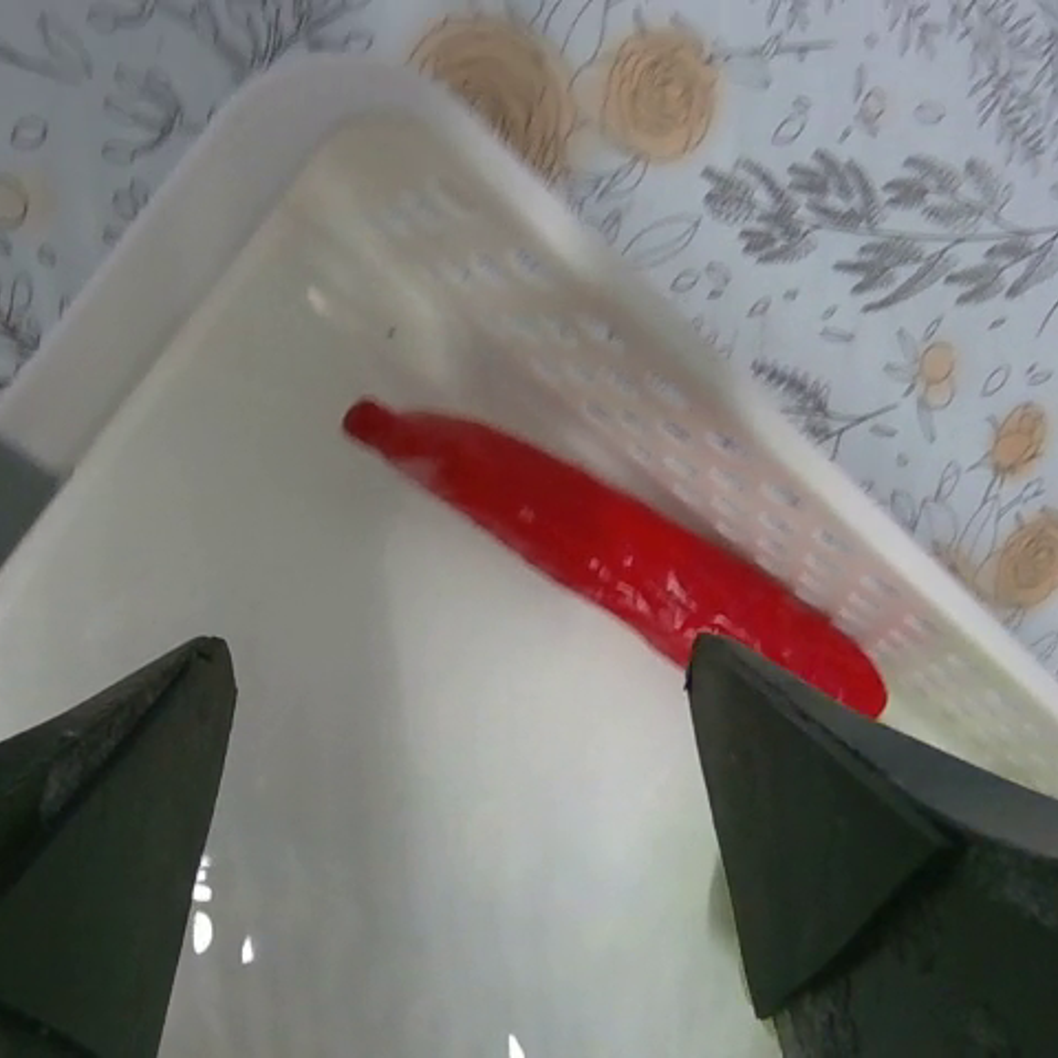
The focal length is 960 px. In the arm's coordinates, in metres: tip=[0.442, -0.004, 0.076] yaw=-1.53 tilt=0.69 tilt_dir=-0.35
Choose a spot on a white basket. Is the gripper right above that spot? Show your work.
White basket: pixel (463, 843)
Spot straight below the gripper: (369, 550)
Offset right in the picture ≈ 0.023 m
Offset up in the picture ≈ -0.080 m
Picture right, in the arm's axes = (cos(yaw), sin(yaw)) = (cos(-1.53), sin(-1.53)) = (0.041, -0.999)
Picture up, in the arm's axes = (-sin(yaw), cos(yaw)) = (0.999, 0.041)
Move = offset right * picture right + offset up * picture up = 0.023 * (0.041, -0.999) + (-0.080) * (0.999, 0.041) = (-0.079, -0.026) m
Target = tip + move = (0.442, -0.004) + (-0.079, -0.026) = (0.363, -0.030) m
Distance to move = sqrt((-0.079)^2 + (-0.026)^2) = 0.083 m
Lined up (within 0.02 m)? 0.083 >= 0.02, so no
